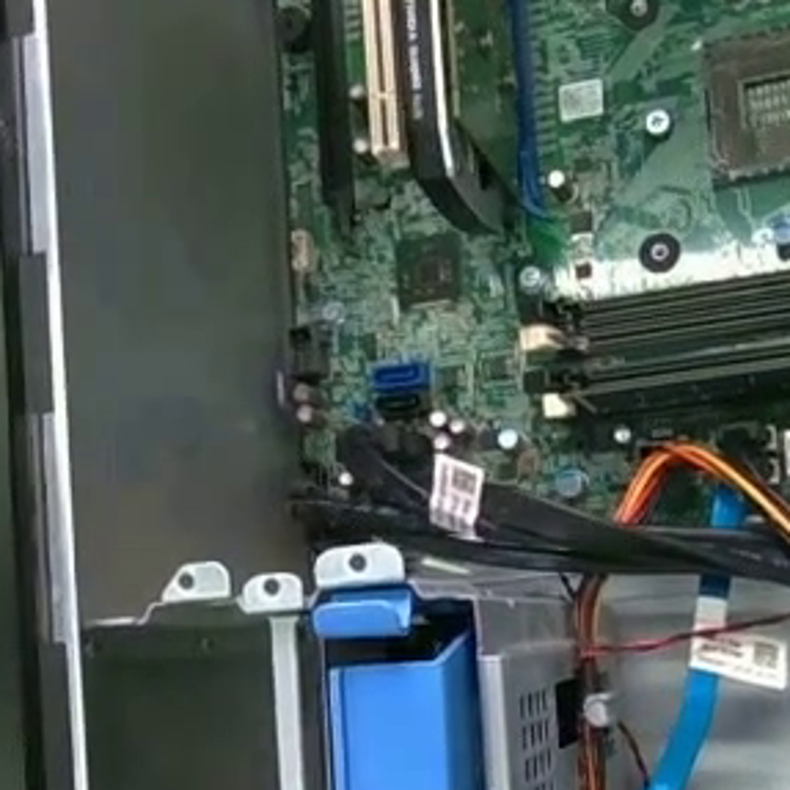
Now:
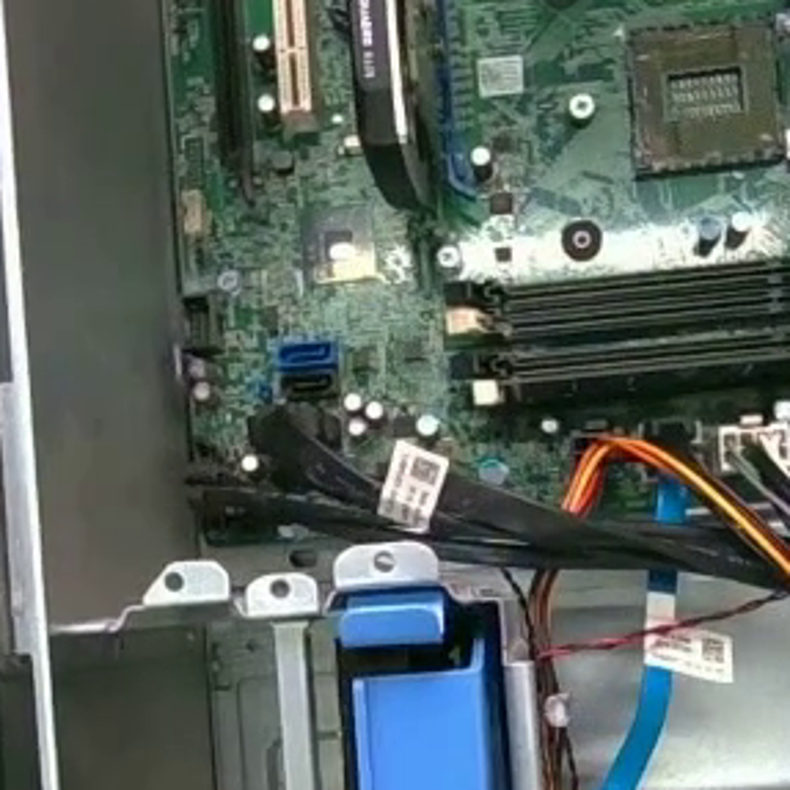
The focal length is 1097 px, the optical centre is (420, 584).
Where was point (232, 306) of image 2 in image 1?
[336, 334]
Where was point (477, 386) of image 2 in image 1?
[546, 400]
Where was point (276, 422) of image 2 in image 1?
[350, 440]
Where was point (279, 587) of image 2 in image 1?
[271, 585]
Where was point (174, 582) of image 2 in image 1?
[186, 581]
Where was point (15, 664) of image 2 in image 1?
[52, 651]
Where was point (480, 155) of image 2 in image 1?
[556, 178]
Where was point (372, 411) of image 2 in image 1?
[456, 427]
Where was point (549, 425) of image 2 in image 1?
[621, 435]
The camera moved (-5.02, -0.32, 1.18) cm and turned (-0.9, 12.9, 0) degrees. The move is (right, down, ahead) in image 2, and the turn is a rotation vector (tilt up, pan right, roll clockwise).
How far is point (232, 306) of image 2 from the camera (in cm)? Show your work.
Same point in image 1: (336, 334)
Lens distortion: small
Corrected for the turn = (336, 334) rotated by (0.9, -12.9, 0) degrees = (78, 304)
Shift in x = 78 − 232 = -154 px
Pixels from centre = 78 − 420 = -342 px
Depth = (focal length × move right − pixels from centre × move ahead) / shift = (1097 × (-5.02) − (-342) × 1.18) / (-154) = (-5506.94 − (-403.56)) / (-154) = -5103.38 / (-154) = 33.1 cm
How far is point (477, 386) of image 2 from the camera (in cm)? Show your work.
Same point in image 1: (546, 400)
Lens distortion: small
Corrected for the turn = (546, 400) rotated by (0.9, -12.9, 0) degrees = (298, 382)
Shift in x = 298 − 477 = -179 px
Pixels from centre = 298 − 420 = -122 px
Depth = (focal length × move right − pixels from centre × move ahead) / shift = (1097 × (-5.02) − (-122) × 1.18) / (-179) = (-5506.94 − (-143.96)) / (-179) = -5362.98 / (-179) = 30.0 cm
